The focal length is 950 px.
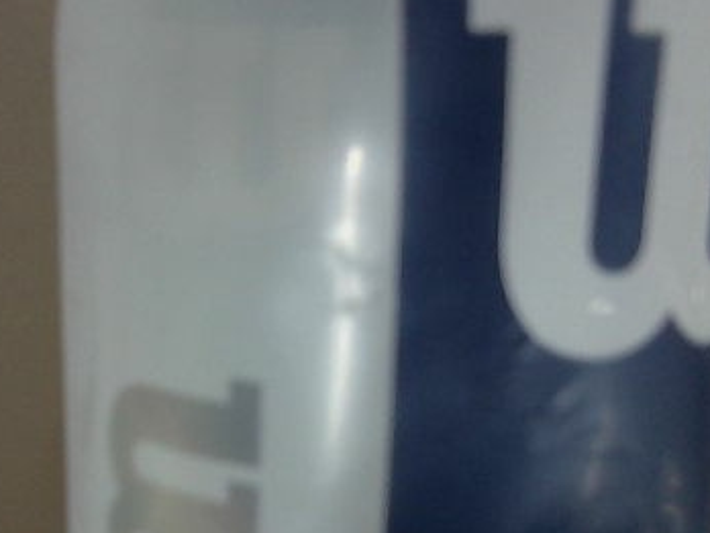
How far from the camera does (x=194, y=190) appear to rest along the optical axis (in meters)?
0.073

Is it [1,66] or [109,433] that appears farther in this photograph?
[1,66]

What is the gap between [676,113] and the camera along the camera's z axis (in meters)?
0.095

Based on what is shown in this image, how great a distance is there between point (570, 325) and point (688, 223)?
0.025 m

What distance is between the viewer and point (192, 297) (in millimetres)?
73

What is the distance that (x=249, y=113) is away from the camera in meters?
0.072

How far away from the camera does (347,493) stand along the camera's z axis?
74 mm

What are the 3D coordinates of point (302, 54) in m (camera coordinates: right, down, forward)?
(-0.004, -0.016, 0.072)

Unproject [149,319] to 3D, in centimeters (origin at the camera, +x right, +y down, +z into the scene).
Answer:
(-1.6, 0.4, 7.5)

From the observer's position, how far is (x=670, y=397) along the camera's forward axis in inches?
3.68

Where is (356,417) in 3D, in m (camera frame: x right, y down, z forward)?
(0.000, 0.012, 0.073)

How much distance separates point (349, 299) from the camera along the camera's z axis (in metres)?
0.072

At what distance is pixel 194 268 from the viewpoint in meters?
0.073

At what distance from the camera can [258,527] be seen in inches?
2.84

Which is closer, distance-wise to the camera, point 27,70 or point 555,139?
point 555,139

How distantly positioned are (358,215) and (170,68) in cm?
1.9

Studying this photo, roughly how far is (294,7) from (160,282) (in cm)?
2.4

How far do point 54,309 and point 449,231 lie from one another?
13.4 centimetres

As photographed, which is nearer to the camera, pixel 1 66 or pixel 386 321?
pixel 386 321

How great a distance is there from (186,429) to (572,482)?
0.033 metres
